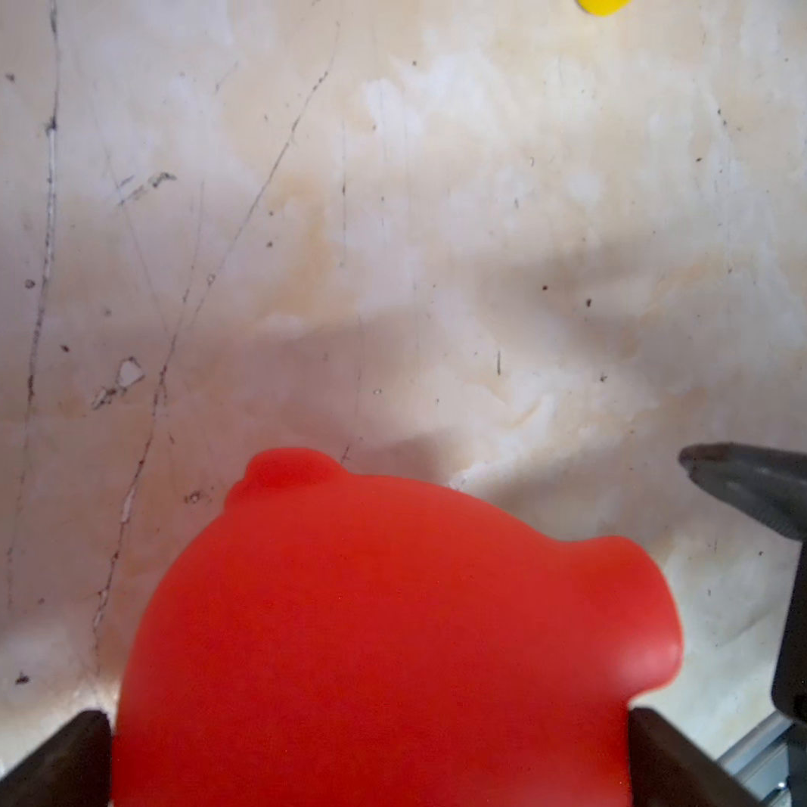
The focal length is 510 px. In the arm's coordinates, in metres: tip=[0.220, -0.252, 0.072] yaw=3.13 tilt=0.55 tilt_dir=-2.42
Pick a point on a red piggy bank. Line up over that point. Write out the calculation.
Red piggy bank: pixel (391, 663)
Going straight down, the gripper lands at: (361, 737)
Error right in the picture: about -0.002 m
Error up in the picture: about 0.022 m
Picture right, in the arm's axes = (cos(yaw), sin(yaw)) = (cos(3.13), sin(3.13)) = (-1.000, 0.012)
Picture up, in the arm's axes = (-sin(yaw), cos(yaw)) = (-0.012, -1.000)
Move = error right * picture right + error up * picture up = -0.002 * (-1.000, 0.012) + 0.022 * (-0.012, -1.000) = (0.002, -0.022) m
New position = tip + move = (0.220, -0.252) + (0.002, -0.022) = (0.222, -0.274) m
Distance to move = sqrt(0.002^2 + (-0.022)^2) = 0.022 m
Lined up already (within 0.02 m)? 0.022 >= 0.02, so no
